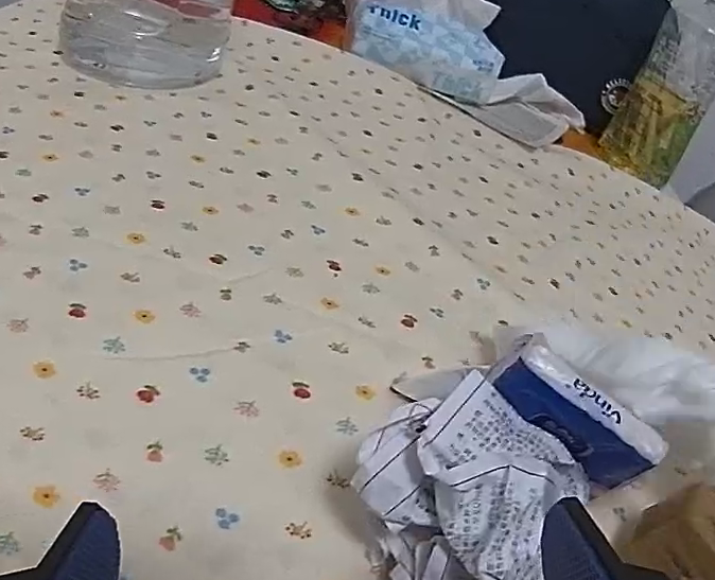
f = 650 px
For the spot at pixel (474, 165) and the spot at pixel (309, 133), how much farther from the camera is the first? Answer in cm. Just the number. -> 6.2
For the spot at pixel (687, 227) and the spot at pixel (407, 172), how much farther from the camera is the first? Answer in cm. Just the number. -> 14.3
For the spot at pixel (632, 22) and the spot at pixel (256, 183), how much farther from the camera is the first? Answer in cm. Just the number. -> 27.0
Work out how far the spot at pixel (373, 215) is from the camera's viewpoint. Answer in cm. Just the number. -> 35.4
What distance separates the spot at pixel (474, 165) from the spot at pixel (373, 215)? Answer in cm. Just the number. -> 14.9
